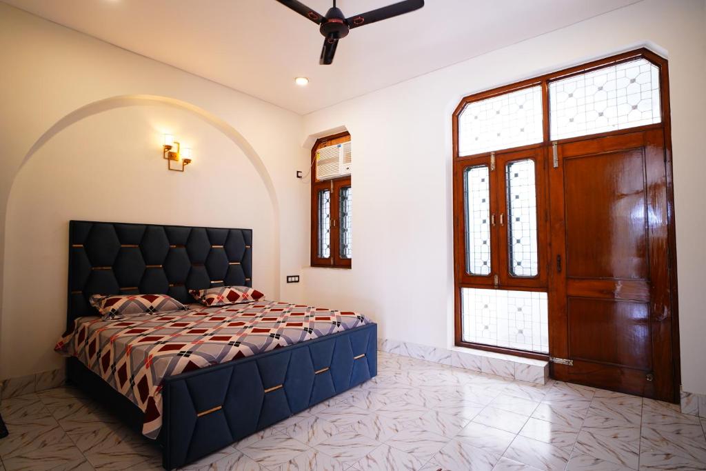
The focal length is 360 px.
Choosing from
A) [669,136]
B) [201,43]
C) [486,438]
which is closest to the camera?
[486,438]

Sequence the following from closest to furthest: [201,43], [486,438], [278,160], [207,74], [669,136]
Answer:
[486,438] < [669,136] < [201,43] < [207,74] < [278,160]

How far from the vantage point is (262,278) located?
4871 millimetres

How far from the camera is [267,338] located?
2533 millimetres

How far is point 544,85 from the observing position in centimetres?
343

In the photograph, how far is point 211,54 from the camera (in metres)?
3.66

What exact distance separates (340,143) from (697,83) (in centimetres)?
366

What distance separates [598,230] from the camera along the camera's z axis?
10.2ft

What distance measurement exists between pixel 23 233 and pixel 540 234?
454 cm

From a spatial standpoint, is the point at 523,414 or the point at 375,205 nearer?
the point at 523,414

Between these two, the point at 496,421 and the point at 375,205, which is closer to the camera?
the point at 496,421

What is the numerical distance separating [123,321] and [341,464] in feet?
7.08

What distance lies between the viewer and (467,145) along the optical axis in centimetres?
394

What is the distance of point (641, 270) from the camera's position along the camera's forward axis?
2914mm

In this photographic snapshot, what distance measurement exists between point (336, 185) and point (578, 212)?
119 inches

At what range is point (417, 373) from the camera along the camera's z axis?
11.6 feet

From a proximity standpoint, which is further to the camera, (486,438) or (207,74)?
(207,74)

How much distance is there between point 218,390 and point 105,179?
8.47 feet

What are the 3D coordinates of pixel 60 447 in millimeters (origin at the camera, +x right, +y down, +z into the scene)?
(-1776, 1289, 2191)

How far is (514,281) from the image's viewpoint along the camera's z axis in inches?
139

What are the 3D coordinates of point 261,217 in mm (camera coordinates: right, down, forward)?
(-1243, -244, 4914)

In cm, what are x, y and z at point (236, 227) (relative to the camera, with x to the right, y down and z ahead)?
(-148, -10, 461)

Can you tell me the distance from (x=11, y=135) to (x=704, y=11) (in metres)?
5.41
